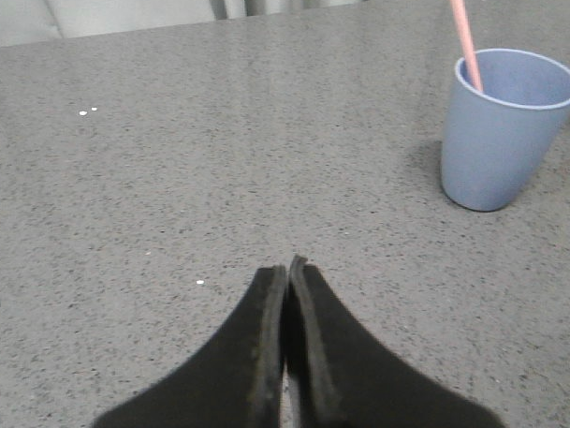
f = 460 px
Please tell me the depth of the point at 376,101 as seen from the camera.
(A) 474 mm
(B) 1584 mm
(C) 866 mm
(A)
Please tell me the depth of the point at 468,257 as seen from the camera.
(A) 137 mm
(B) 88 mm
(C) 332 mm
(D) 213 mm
(C)
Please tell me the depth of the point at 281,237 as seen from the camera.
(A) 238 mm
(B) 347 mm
(B)
